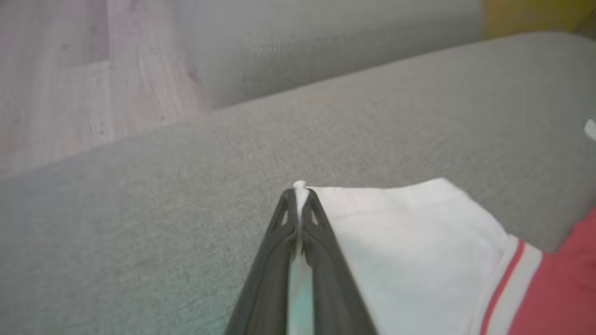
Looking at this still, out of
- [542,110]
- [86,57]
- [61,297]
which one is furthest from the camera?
[86,57]

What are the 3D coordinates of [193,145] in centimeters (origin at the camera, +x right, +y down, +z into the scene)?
(-7.8, -2.4, 17.0)

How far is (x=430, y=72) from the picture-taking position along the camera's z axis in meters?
0.239

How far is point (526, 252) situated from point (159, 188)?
22.0cm

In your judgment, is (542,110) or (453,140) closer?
(453,140)

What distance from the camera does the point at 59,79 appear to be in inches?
26.87

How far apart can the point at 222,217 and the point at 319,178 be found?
0.066m

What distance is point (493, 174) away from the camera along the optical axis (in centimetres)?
15.9

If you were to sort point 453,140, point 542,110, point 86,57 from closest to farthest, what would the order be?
point 453,140, point 542,110, point 86,57

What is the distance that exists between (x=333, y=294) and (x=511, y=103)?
264 millimetres

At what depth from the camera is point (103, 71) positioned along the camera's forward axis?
0.713 m

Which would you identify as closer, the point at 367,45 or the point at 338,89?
the point at 338,89

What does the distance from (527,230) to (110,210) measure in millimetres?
261

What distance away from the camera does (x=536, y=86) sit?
22.9 cm

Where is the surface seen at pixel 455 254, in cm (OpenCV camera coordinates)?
(8.4, 4.1, 11.9)

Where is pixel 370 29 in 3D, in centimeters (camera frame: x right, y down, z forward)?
(11.0, -22.5, 34.0)

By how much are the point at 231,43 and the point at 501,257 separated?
1.186 feet

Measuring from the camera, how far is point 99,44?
2.559ft

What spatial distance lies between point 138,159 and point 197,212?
69 mm

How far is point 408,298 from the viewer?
109mm

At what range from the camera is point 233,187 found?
14.7 centimetres

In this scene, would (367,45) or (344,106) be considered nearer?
(344,106)

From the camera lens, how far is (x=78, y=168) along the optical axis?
0.520 ft
